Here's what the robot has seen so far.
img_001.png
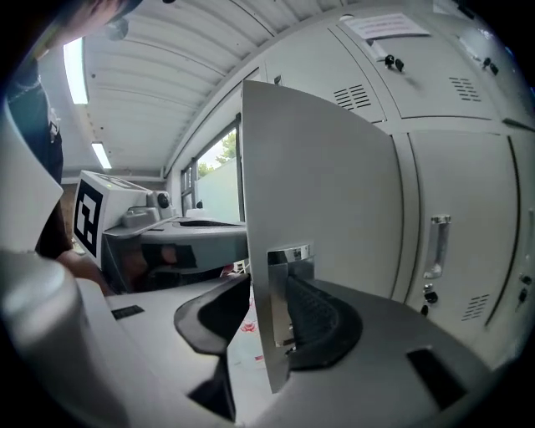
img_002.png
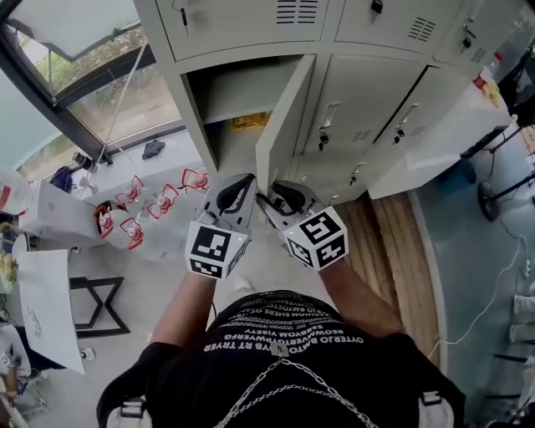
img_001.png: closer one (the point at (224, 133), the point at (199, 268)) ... the point at (199, 268)
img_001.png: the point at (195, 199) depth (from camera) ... 2.5 metres
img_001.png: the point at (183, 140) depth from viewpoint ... 1.9 metres
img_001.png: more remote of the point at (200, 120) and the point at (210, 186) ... the point at (210, 186)
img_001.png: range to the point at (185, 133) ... 1.8 metres
